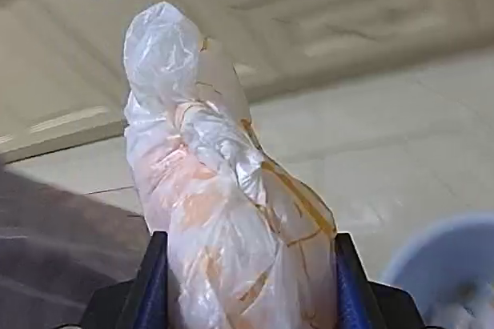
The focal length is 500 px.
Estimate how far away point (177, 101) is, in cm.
12.8
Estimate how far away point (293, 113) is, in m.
1.109
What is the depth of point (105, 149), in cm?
134.4
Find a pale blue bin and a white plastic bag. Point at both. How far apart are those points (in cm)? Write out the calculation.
Pale blue bin: pixel (478, 246), depth ~ 59.0 cm
White plastic bag: pixel (251, 236), depth ~ 10.1 cm
Difference in the image plane ~ 32.8 cm
Depth difference = 59.0 - 10.1 = 48.9 cm
Straight-line distance = sqrt(difference in the image plane**2 + depth difference**2) = sqrt(32.8**2 + 48.9**2) = 58.9 cm
